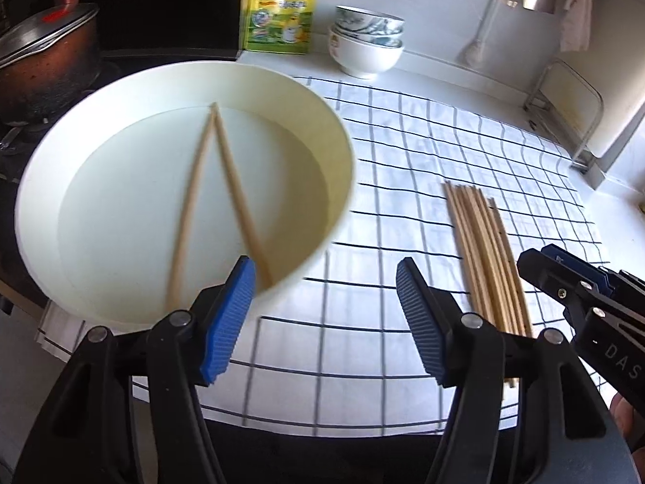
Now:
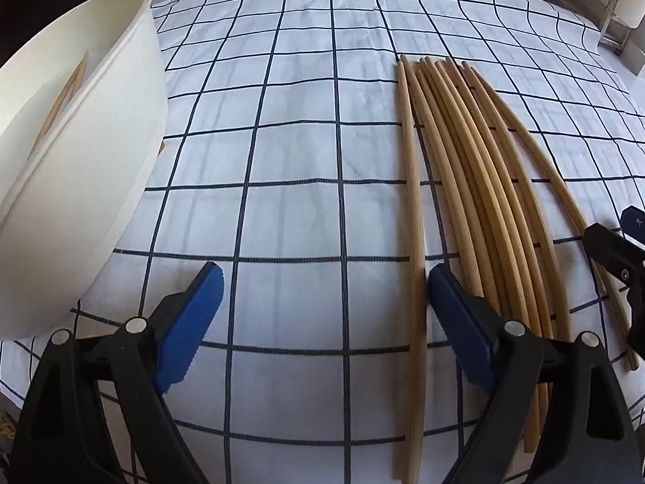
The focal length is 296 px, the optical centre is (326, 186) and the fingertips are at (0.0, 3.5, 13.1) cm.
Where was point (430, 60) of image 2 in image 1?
[465, 187]
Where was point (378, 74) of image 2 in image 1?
[437, 192]
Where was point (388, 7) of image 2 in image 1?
[436, 136]
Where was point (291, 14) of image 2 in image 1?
[377, 128]
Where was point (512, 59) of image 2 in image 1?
[508, 186]
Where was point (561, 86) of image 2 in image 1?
[535, 205]
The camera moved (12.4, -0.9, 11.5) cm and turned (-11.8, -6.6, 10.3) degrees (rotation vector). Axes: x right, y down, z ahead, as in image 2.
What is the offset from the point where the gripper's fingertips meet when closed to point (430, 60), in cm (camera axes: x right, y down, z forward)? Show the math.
Match in image 1: (465, 187)
Lens distortion: too large to triangulate
Depth ≈ 18.7 cm
Right of the camera ≈ 7.4 cm
Down from the camera ≈ -9.0 cm
Offset = (right, down, depth) - fingertips = (7.4, -9.0, 18.7) - (0.0, 3.5, 13.1) = (7.4, -12.5, 5.6) cm
Between the fingers? no
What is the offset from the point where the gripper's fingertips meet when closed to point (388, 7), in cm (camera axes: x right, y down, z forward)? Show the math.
Match in image 1: (436, 136)
Lens distortion: significant, but it mostly cancels in the depth
Without the rotation = (436, 136) rotated by (11.8, 6.6, -10.3) degrees = (468, 41)
Disparity in x = 468 - 388 = 80 px
Pixels from centre = 468 - 326 = 142 px
Depth = (focal length · move right - pixels from centre · move ahead) / disparity = (296 · 12.4 - 142 · 11.5) / 80 = (3670.4 - 1633) / 80 = 2037.4 / 80 = 25.5 cm
Right of the camera ≈ 6.3 cm
Down from the camera ≈ -18.1 cm
Offset = (right, down, depth) - fingertips = (6.3, -18.1, 25.5) - (0.0, 3.5, 13.1) = (6.3, -21.6, 12.4) cm
Between the fingers? no
